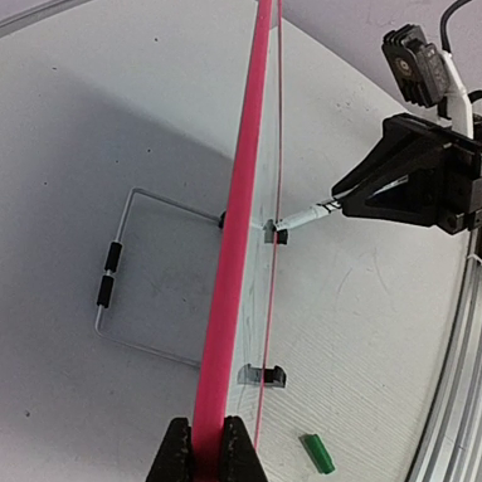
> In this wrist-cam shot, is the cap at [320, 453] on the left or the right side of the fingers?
Right.
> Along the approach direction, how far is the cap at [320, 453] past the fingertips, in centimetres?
15cm.
